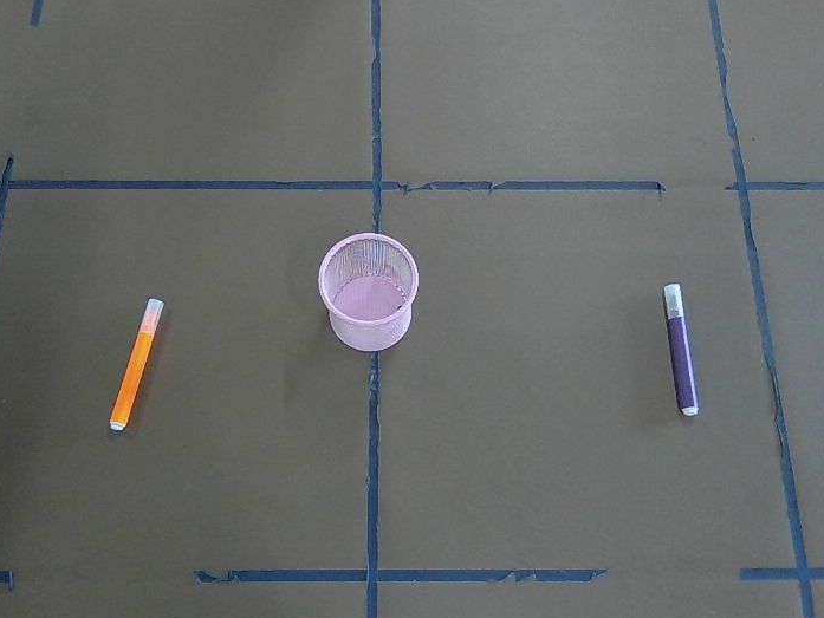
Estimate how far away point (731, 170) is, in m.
0.91
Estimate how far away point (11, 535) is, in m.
0.76
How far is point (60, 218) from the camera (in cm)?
88.6
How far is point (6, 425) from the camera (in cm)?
80.0
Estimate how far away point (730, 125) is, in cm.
93.0
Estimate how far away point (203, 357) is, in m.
0.83
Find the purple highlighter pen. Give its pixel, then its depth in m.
(682, 362), 0.824 m
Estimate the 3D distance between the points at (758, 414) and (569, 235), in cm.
25.8
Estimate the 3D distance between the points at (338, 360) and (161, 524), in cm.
22.5
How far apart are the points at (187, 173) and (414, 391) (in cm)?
34.5
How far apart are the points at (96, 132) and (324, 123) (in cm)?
25.4
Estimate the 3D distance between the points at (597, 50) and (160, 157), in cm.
51.7
